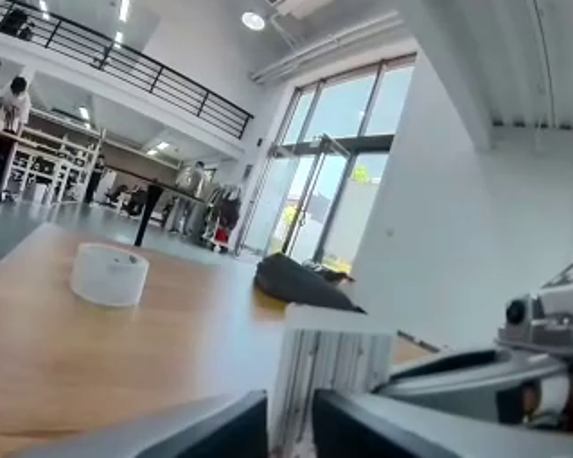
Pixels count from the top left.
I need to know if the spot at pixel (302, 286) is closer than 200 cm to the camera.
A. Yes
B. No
A. Yes
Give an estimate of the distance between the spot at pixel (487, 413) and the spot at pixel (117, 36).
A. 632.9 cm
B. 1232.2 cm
A. 632.9 cm
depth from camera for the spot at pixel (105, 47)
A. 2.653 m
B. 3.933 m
B. 3.933 m
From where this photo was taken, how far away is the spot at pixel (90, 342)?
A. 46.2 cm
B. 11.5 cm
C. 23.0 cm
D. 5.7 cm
C. 23.0 cm
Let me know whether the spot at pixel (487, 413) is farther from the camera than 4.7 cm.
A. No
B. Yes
B. Yes
